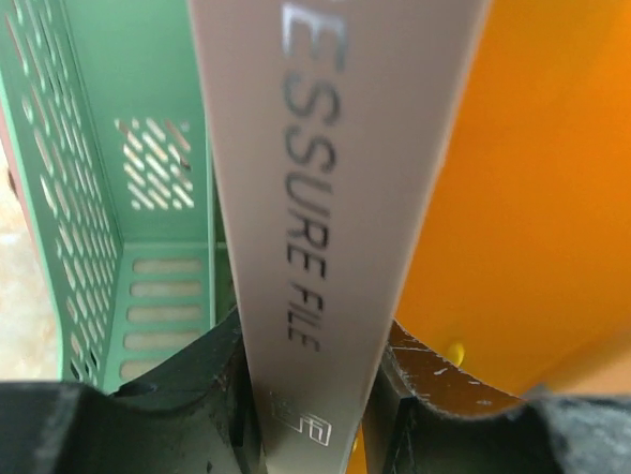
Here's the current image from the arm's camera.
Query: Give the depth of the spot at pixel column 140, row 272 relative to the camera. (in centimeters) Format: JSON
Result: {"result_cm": 39}
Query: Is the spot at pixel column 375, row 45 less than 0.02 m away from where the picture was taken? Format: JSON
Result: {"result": false}
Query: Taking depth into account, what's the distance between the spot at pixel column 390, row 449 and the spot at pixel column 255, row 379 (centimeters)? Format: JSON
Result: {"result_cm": 3}
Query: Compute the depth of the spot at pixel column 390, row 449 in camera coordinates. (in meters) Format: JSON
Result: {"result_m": 0.07}
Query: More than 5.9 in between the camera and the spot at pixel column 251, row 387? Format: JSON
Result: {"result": false}
